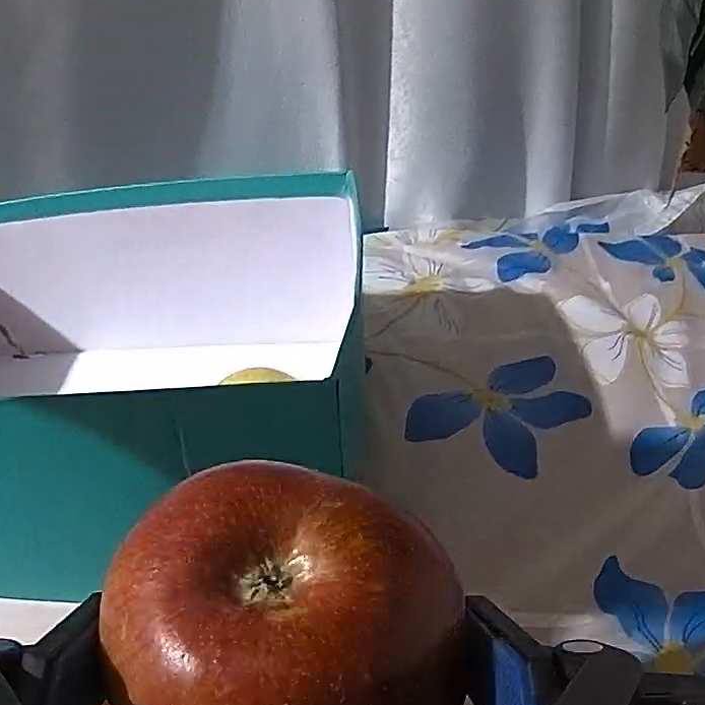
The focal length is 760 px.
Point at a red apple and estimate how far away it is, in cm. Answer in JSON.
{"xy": [283, 641], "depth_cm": 10.1}
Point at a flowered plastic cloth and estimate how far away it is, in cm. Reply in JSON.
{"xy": [679, 444], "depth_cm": 34.9}
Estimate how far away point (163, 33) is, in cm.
47.9
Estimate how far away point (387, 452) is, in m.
0.373
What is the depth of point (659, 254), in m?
0.522
